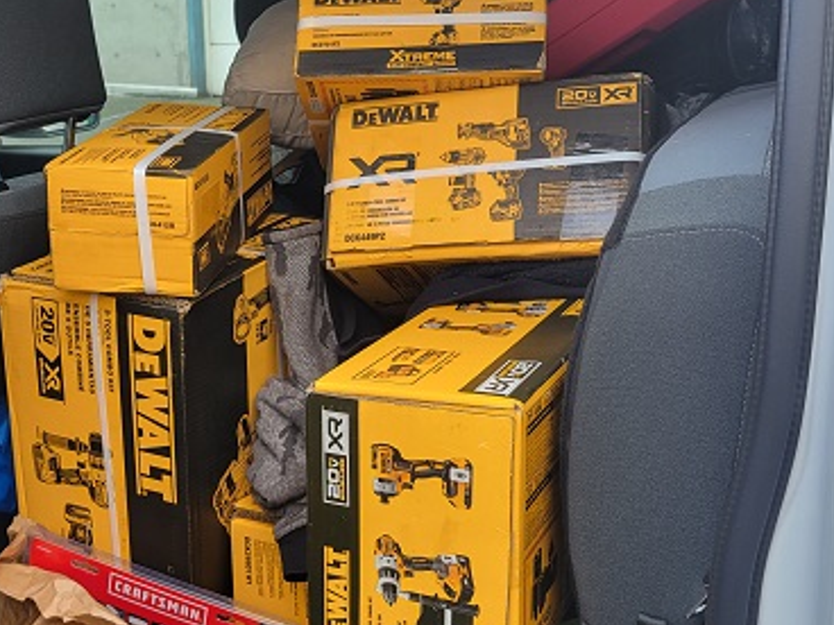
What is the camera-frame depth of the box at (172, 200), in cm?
144.9
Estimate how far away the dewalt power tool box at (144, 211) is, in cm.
144.9
